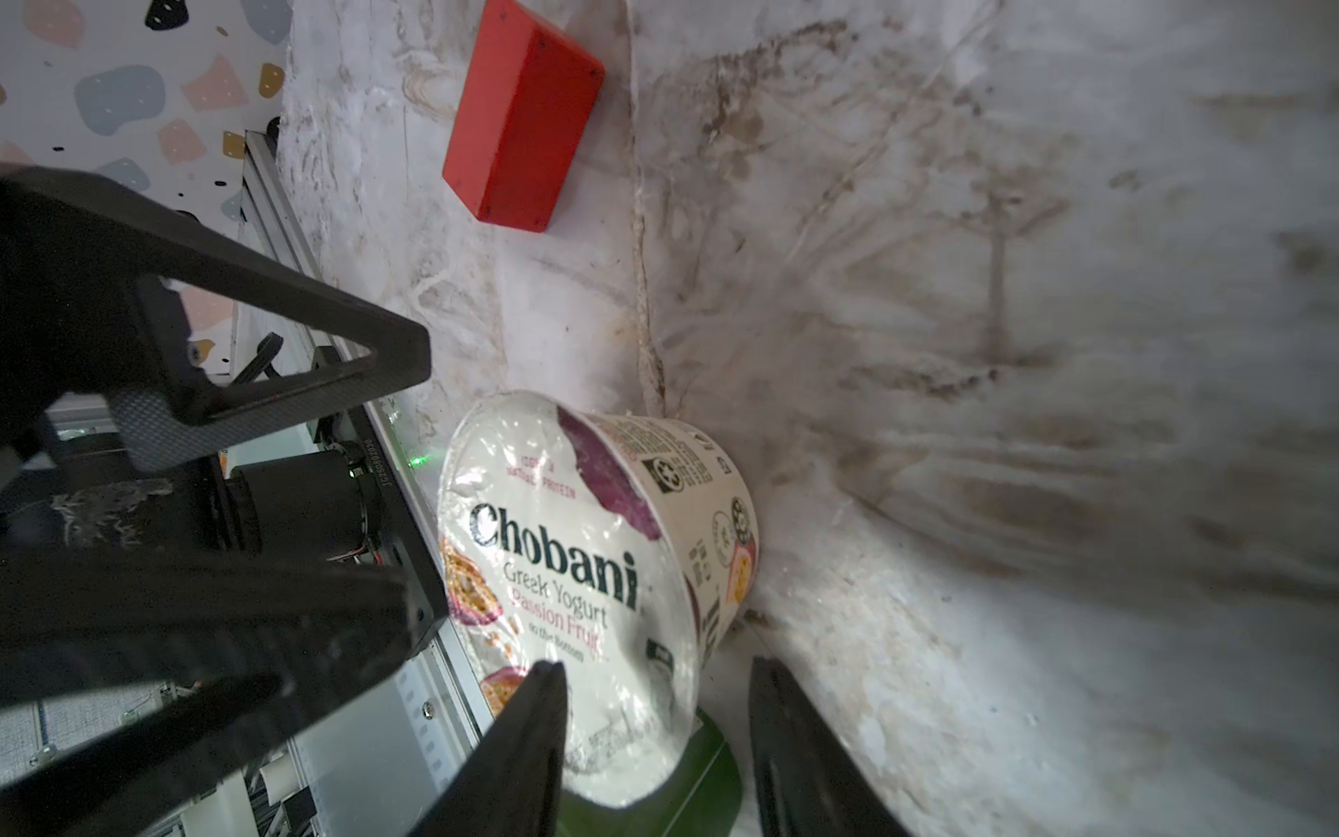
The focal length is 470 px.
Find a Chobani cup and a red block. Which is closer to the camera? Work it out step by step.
Chobani cup: pixel (597, 527), depth ≈ 10.3 cm
Red block: pixel (532, 82), depth ≈ 14.2 cm
Depths: 10.3 < 14.2
Closer to the camera: Chobani cup
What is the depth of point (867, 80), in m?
0.110
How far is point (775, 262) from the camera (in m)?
0.129
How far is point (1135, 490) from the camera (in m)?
0.090
